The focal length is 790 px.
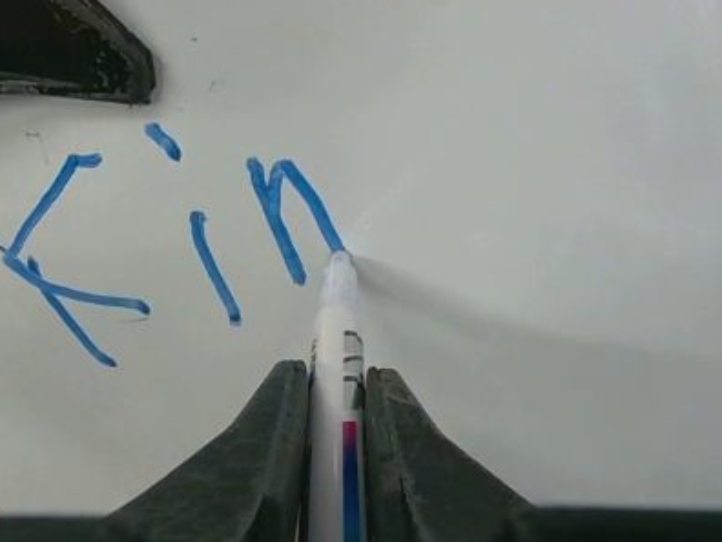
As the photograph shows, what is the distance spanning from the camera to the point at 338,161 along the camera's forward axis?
17.9 centimetres

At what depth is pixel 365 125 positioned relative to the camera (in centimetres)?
17.5

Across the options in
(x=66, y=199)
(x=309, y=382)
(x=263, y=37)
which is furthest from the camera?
(x=66, y=199)

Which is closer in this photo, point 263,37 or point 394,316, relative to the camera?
point 263,37

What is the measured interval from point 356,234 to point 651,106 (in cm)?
6.9

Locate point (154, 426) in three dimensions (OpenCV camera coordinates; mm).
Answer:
(-57, 43, 216)

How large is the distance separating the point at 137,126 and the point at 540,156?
9.1cm

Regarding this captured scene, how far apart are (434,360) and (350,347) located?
0.055m

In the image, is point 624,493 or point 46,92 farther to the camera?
point 624,493

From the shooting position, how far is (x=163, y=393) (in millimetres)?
211

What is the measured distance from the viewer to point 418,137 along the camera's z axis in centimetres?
17.4

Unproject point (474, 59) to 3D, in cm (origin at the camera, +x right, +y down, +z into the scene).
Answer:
(2.3, -4.4, 16.5)

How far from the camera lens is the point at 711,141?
0.532 feet

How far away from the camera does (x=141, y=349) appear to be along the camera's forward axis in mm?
206

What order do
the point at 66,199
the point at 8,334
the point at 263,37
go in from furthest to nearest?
the point at 8,334 → the point at 66,199 → the point at 263,37

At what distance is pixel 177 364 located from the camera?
8.14 inches

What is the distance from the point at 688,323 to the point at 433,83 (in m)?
0.080

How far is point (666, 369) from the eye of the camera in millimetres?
187

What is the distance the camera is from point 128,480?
225 mm

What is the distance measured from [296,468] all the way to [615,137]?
0.346ft

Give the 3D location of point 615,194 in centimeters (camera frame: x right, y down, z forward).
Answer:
(5.5, -1.6, 17.1)

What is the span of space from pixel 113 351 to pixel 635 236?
0.437ft

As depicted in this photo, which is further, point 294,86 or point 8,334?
point 8,334
